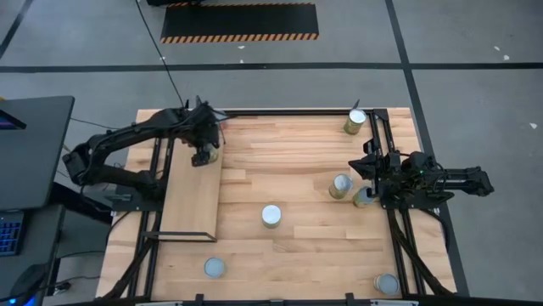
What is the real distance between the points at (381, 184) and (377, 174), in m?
0.04
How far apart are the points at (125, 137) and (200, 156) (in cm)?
25.4
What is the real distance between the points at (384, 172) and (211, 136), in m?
0.55
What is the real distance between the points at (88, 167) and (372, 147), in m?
0.79
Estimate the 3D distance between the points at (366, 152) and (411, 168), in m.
0.14
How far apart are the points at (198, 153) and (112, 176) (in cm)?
25.7
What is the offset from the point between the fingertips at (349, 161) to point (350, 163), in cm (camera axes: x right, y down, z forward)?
0.4, 0.5, -0.4
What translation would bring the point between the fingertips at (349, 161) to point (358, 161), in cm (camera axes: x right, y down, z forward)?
2.9, 0.0, 0.4
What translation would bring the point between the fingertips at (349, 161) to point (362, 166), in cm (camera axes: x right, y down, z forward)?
4.0, 1.3, -0.4
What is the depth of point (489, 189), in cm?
88.0
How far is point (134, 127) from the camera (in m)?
0.71
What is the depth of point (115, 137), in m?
0.68
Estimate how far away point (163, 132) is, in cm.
73.9
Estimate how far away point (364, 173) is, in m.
0.83
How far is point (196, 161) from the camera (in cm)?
89.2
